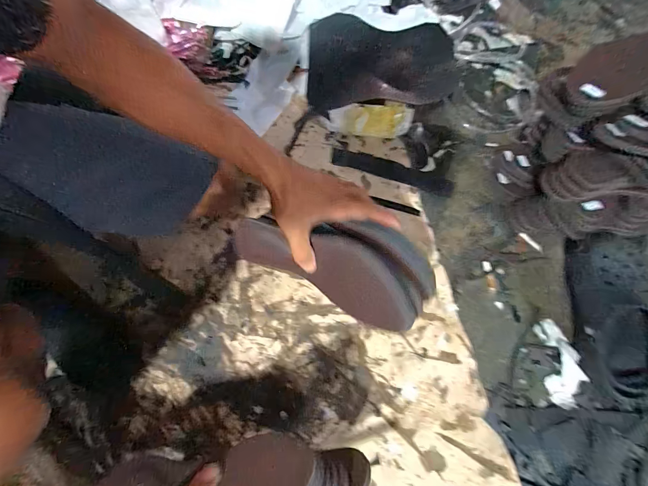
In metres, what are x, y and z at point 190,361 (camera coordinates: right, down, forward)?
(-0.221, 0.196, 0.486)

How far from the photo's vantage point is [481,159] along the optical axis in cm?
61.2

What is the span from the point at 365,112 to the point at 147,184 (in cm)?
38.2

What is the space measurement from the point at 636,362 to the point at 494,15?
791 millimetres

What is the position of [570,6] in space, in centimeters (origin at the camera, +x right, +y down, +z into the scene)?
(59.9, -57.6, 71.6)

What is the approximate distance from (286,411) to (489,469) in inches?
12.48

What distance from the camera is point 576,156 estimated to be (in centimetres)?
46.1

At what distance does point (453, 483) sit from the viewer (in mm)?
439

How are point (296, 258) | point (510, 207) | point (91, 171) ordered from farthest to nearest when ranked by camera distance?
point (510, 207) > point (91, 171) > point (296, 258)

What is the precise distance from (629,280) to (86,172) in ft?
2.646

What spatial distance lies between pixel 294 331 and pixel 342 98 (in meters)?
0.409

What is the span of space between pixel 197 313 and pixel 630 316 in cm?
69.0

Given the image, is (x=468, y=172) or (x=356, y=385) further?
(x=468, y=172)

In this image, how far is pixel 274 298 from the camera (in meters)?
0.519

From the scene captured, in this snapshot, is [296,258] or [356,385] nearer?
[296,258]

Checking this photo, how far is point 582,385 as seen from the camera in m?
0.475

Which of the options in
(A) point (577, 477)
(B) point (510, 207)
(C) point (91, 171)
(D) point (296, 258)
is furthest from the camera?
(B) point (510, 207)

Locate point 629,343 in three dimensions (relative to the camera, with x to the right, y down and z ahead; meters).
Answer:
(0.467, 0.153, 0.451)

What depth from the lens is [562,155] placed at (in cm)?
48.0

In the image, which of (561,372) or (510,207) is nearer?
(561,372)

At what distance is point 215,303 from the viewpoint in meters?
0.514

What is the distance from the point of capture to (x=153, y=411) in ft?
1.541

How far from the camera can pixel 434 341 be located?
501 millimetres
